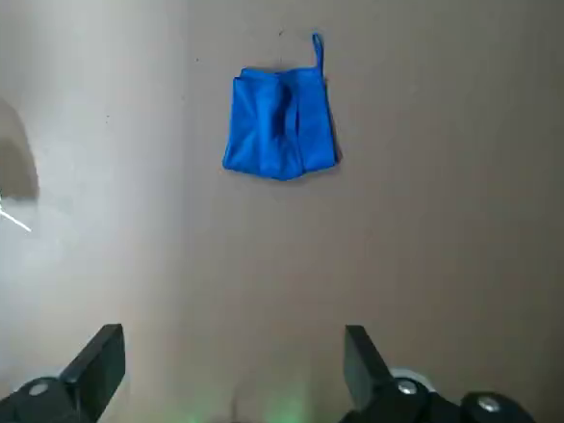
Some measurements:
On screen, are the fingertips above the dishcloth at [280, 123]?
No.
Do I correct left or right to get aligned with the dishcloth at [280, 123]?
The dishcloth at [280, 123] lies to the gripper's right.
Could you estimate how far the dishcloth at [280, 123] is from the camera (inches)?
In this image, the depth of the dishcloth at [280, 123] is roughly 20.8 in.
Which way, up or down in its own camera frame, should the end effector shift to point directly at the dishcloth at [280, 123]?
To point right at the dishcloth at [280, 123], the image-frame shift for the gripper is up.
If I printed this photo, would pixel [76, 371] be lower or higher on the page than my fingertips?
Pixel [76, 371] is lower in the photo.
